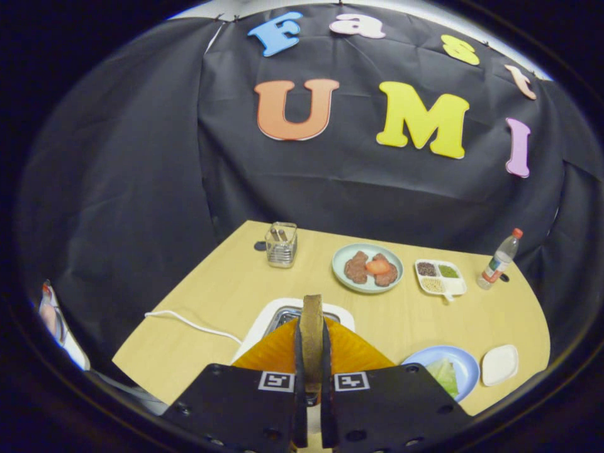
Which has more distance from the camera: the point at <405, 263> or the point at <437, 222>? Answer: the point at <437, 222>
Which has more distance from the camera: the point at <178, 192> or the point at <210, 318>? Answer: the point at <178, 192>
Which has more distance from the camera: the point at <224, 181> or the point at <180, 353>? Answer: the point at <224, 181>
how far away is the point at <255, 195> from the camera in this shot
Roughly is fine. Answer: ~84 centimeters
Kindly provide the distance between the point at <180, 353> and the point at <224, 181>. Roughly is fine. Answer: ~77 centimeters
